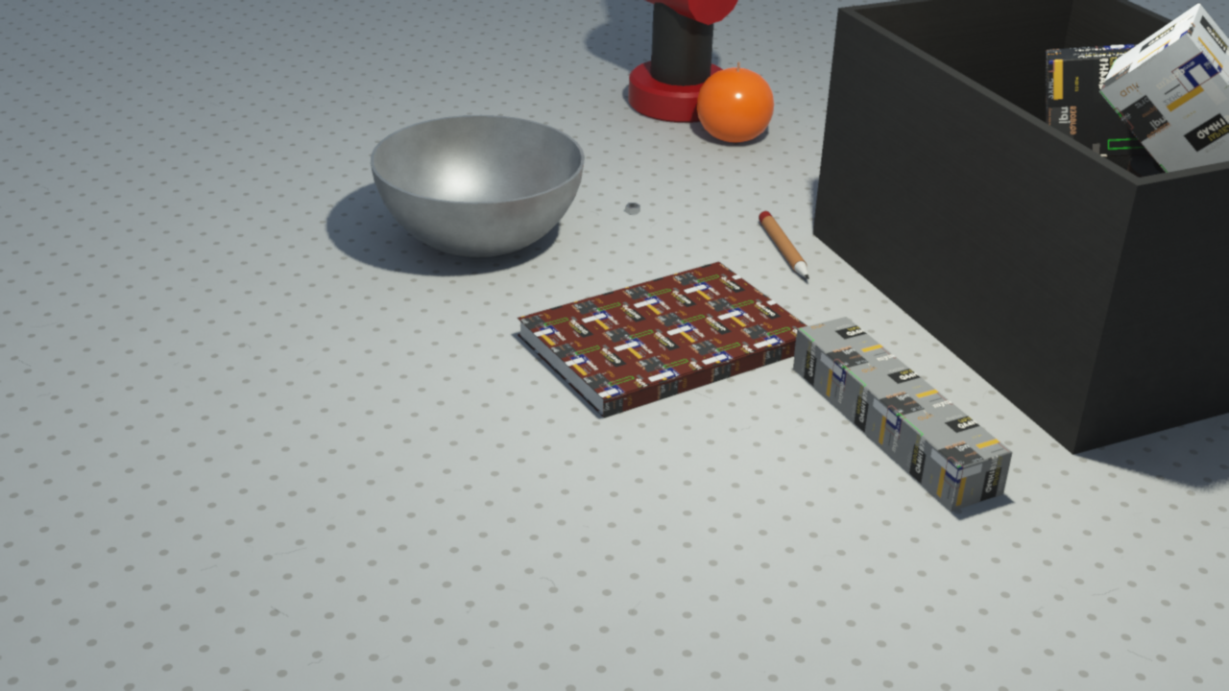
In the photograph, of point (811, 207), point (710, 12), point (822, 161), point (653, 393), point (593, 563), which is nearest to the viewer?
point (593, 563)

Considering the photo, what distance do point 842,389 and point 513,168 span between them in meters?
0.444

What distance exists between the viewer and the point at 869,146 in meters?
1.241

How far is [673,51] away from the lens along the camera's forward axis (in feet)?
5.115

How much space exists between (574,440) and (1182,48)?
1.694ft

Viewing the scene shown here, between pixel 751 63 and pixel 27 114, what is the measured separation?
826mm

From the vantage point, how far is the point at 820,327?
1.138m

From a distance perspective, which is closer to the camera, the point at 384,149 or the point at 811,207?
the point at 384,149

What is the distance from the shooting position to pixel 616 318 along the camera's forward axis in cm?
118.4

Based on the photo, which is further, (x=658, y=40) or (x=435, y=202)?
(x=658, y=40)

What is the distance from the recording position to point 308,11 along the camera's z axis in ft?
6.088

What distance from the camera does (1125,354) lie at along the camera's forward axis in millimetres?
1033

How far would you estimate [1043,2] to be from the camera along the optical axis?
52.05 inches

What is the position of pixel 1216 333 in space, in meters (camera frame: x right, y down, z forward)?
(0.446, -0.009, 1.064)

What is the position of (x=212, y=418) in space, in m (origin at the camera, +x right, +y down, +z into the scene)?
(-0.300, 0.055, 1.075)

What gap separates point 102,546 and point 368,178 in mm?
582

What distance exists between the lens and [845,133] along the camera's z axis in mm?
1273
